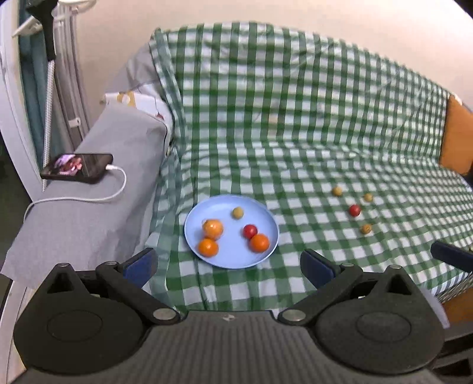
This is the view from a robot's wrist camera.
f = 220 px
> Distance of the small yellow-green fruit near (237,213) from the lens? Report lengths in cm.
48.5cm
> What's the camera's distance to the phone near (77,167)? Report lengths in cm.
32.5cm
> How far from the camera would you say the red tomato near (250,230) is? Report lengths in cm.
44.1cm
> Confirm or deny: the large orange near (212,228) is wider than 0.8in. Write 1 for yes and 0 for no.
1
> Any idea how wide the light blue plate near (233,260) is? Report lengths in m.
0.193m
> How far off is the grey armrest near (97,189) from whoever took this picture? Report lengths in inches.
12.4in
